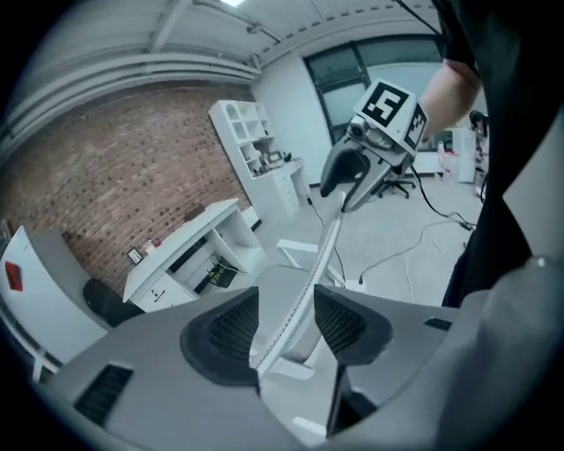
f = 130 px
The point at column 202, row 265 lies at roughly 4.4 ft from the camera.
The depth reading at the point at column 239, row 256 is 5.0 ft.
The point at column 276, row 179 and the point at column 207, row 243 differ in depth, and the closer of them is the point at column 207, row 243.
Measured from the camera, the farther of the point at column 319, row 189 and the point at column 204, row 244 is the point at column 319, row 189.
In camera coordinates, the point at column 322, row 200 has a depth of 6.9 ft.
